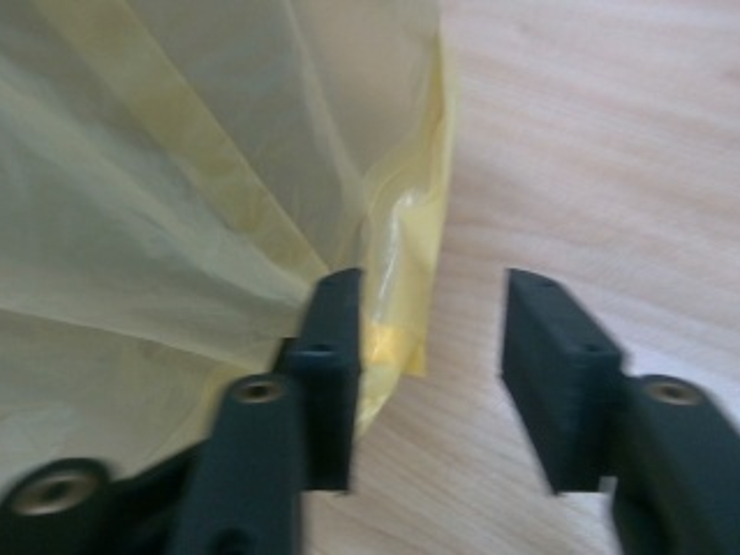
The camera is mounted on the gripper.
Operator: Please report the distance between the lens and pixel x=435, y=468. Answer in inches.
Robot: 6.5 inches or so.
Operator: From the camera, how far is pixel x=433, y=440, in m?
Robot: Estimated at 0.170 meters.
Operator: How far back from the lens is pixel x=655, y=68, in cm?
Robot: That's 20.1 centimeters.
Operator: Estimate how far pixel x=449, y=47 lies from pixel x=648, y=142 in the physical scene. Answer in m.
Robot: I'd say 0.107 meters.
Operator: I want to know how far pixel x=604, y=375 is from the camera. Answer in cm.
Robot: 7.0 centimeters, roughly.
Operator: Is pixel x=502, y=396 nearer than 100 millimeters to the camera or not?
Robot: No
